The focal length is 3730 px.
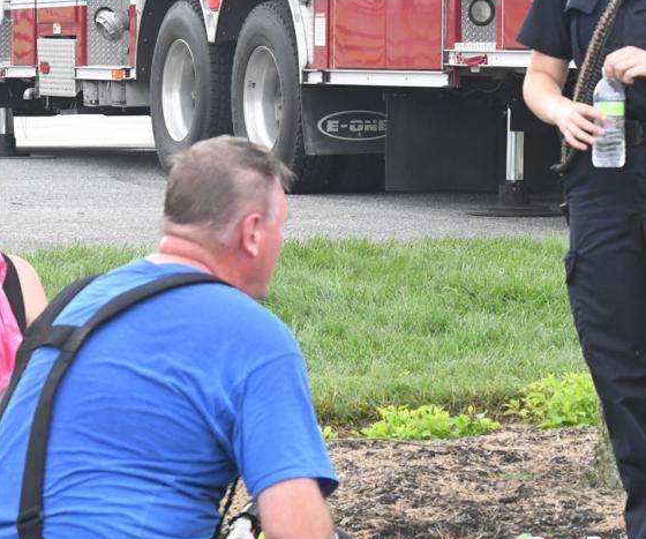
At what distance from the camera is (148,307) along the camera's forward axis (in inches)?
220

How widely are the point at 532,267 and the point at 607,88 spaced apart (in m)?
7.85

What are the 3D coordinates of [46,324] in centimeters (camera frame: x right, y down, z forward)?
(-43, 9, 581)

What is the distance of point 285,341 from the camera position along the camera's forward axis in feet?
18.4

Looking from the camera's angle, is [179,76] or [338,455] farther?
[179,76]

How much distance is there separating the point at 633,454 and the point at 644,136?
30.9 inches

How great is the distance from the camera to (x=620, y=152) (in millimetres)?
7602

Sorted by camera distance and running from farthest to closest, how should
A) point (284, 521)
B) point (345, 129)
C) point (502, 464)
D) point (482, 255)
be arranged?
point (345, 129)
point (482, 255)
point (502, 464)
point (284, 521)

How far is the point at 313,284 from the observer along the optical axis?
14.8 meters

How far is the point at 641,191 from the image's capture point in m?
7.66

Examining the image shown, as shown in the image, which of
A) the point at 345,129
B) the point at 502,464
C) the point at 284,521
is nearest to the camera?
the point at 284,521

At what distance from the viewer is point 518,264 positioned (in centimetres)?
1551

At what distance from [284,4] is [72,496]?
54.1 feet

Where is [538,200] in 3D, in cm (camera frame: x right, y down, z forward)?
(132, -42, 2286)

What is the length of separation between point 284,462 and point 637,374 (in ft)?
8.42

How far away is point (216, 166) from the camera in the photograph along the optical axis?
574 cm

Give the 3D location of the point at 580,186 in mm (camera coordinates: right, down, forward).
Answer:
(545, -175, 7877)

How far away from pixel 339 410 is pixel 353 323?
2.33m

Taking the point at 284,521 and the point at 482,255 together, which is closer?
the point at 284,521

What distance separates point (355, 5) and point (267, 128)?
216 centimetres

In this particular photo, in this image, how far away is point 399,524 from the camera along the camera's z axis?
931cm

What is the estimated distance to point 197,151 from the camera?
19.0ft

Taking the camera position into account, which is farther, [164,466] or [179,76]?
[179,76]
